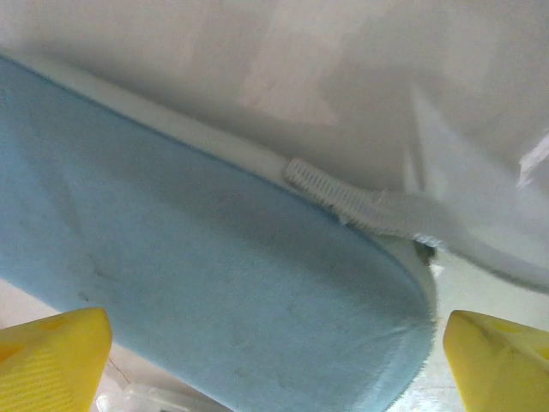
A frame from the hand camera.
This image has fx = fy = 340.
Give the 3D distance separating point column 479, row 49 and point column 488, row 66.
roughly 0.5 centimeters
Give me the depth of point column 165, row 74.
11.2 centimeters from the camera.
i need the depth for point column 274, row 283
Around 8.7 centimeters.
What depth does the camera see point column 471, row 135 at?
Roughly 9.3 centimeters.
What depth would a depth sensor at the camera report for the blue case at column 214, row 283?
Somewhere near 9.3 centimeters.
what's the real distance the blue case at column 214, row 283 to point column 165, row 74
7.1 centimeters
